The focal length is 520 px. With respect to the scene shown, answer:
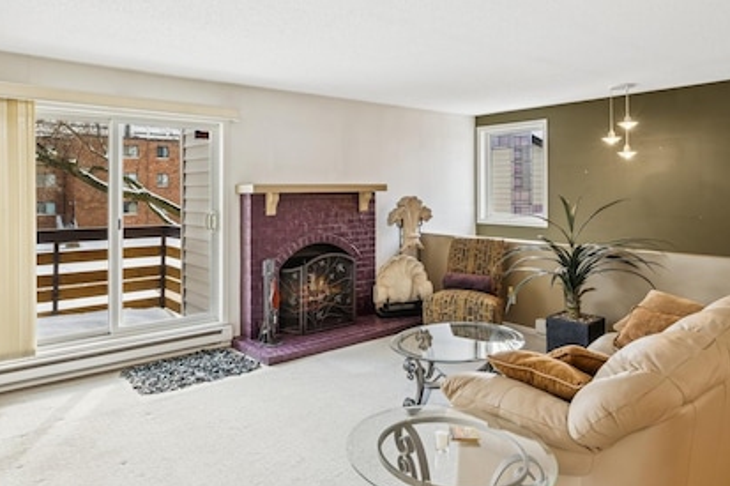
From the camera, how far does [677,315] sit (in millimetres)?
3345

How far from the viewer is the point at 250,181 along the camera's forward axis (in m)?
4.66

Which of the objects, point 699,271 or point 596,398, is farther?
point 699,271

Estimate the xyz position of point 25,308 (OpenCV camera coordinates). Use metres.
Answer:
(-2.40, 0.46, 3.54)

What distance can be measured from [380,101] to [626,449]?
174 inches

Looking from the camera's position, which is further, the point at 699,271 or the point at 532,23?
the point at 699,271

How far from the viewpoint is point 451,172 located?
653 centimetres

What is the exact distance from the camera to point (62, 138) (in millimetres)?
3811

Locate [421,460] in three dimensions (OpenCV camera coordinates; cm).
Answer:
(18, 72, 183)

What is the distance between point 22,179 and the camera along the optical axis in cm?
345

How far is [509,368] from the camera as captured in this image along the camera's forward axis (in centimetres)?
211

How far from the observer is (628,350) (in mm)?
2006

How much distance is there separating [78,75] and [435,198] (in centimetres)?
410

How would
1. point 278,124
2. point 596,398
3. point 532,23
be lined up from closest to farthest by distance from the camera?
1. point 596,398
2. point 532,23
3. point 278,124

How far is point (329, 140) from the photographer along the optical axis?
5.26m

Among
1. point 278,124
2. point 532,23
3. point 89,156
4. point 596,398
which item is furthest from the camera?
point 278,124

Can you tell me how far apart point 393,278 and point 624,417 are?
12.3ft

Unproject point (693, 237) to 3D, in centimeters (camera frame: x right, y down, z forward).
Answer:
(302, -7, 514)

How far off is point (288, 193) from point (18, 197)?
85.3 inches

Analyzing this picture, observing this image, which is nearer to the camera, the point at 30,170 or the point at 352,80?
the point at 30,170

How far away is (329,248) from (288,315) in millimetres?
798

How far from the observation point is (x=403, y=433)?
2.00 m

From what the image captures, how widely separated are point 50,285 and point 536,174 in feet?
17.2
